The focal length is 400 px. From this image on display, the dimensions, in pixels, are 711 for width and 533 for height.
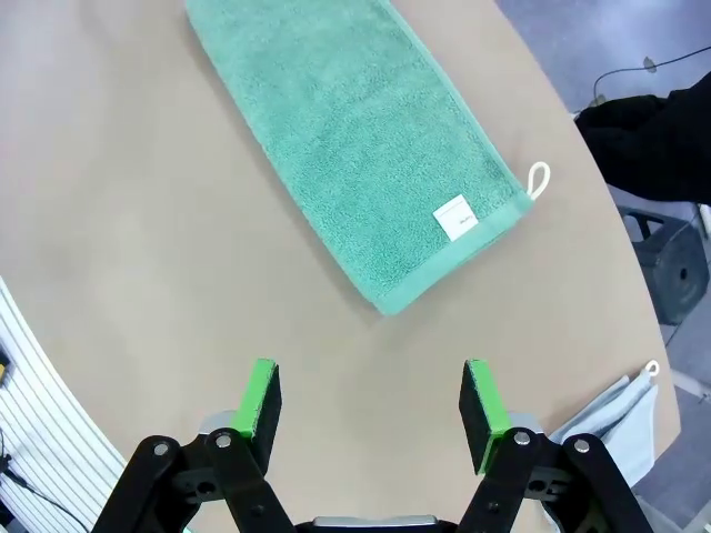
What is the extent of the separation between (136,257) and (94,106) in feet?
0.52

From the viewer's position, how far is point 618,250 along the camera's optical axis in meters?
0.38

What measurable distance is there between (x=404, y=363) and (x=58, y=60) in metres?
0.48

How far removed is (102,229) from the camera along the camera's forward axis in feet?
1.07

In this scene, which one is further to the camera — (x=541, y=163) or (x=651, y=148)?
(x=651, y=148)

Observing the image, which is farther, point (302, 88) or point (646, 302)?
point (646, 302)

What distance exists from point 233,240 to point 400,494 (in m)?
0.31

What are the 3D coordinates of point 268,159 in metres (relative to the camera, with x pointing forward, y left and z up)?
(0.335, 0.077, 0.100)

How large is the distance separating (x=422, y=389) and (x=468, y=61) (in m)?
0.32

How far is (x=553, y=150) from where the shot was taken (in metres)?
0.36

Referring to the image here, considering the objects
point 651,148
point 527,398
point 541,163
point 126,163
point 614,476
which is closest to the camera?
point 614,476

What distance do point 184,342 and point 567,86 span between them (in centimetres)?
149.6

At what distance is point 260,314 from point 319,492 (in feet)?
0.66

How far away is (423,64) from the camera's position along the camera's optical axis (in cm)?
32.8

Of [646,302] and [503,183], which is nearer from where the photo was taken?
[503,183]

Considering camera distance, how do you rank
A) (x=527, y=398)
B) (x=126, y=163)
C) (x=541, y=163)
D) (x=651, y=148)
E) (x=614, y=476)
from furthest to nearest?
(x=651, y=148) > (x=527, y=398) > (x=541, y=163) > (x=126, y=163) > (x=614, y=476)

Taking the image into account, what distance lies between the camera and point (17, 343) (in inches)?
12.76

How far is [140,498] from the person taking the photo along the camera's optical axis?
0.07m

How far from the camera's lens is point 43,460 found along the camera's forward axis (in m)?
0.34

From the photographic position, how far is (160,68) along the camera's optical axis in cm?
31.2

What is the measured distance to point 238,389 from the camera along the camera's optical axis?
1.172ft

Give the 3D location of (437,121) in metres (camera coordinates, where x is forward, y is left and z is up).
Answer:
(0.341, -0.072, 0.138)

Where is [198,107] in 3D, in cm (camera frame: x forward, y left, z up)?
(32.2, 14.3, 15.1)
